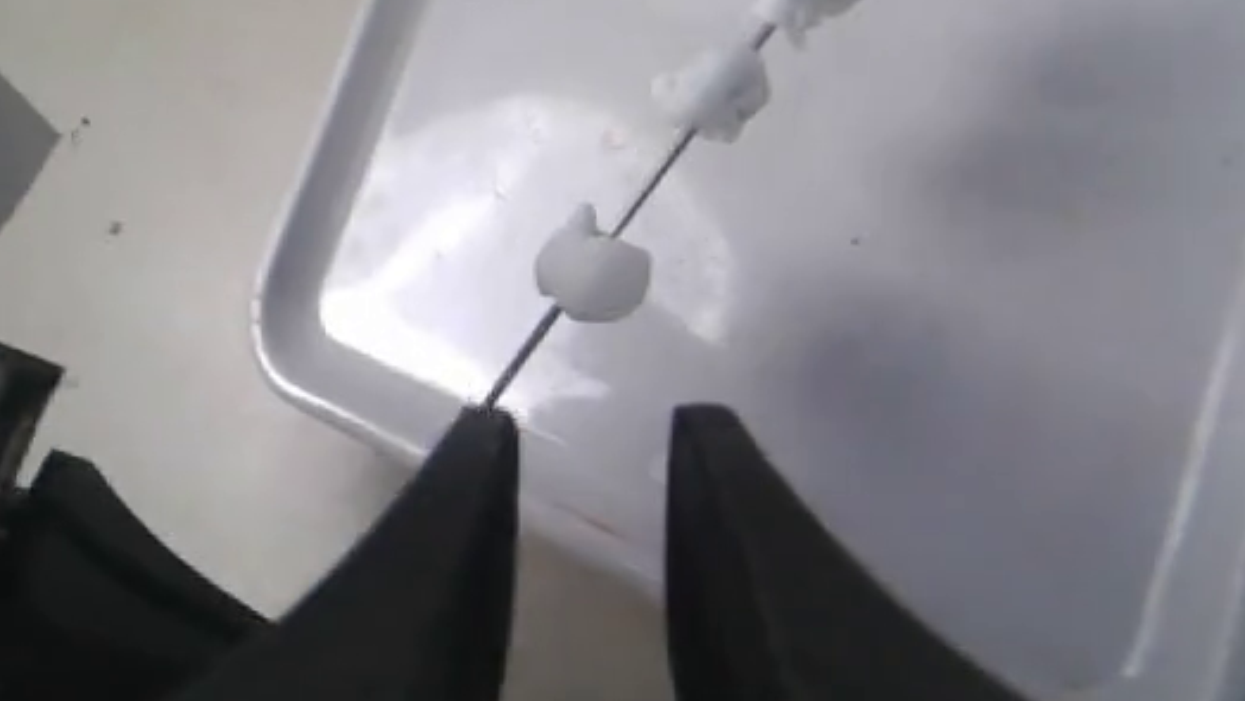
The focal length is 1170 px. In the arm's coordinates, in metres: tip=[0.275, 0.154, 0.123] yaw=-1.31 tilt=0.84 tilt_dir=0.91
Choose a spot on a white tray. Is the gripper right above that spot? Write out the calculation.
White tray: at (1013, 281)
Spot straight below the gripper: (976, 512)
Gap right in the picture ~ 0.010 m
Gap up in the picture ~ 0.045 m
Picture right, in the arm's axes = (cos(yaw), sin(yaw)) = (cos(-1.31), sin(-1.31)) = (0.258, -0.966)
Picture up, in the arm's axes = (-sin(yaw), cos(yaw)) = (0.966, 0.258)
Move = gap right * picture right + gap up * picture up = 0.010 * (0.258, -0.966) + 0.045 * (0.966, 0.258) = (0.046, 0.002) m
New position = tip + move = (0.275, 0.154) + (0.046, 0.002) = (0.321, 0.156) m
Distance to move = sqrt(0.046**2 + 0.002**2) = 0.046 m
Lined up (within 0.02 m)? 0.046 >= 0.02, so no
